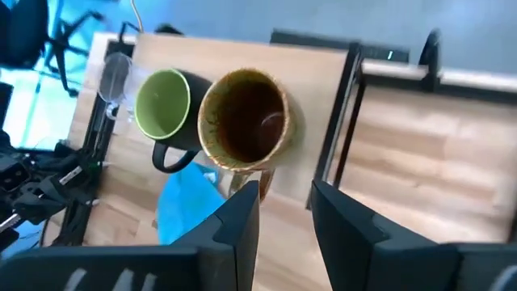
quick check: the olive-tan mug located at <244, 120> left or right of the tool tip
Left.

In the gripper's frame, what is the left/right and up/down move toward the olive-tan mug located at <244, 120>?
36 millimetres left, 35 millimetres down.

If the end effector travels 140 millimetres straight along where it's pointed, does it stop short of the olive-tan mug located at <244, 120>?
Yes.

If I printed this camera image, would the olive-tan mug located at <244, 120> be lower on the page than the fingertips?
No.

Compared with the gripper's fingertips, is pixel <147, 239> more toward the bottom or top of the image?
Bottom.

